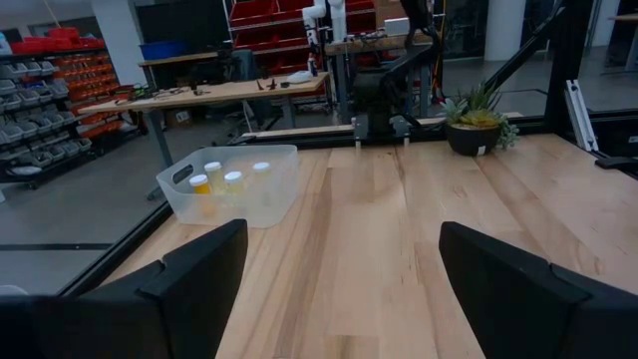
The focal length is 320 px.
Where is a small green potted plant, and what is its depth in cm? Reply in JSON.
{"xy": [479, 129], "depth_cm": 58.3}
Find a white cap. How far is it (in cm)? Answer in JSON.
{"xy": [260, 168], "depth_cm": 50.7}
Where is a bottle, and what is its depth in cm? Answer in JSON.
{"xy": [213, 168], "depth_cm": 52.8}
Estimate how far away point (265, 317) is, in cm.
31.8
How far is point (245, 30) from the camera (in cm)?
375.1
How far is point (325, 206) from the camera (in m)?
0.509
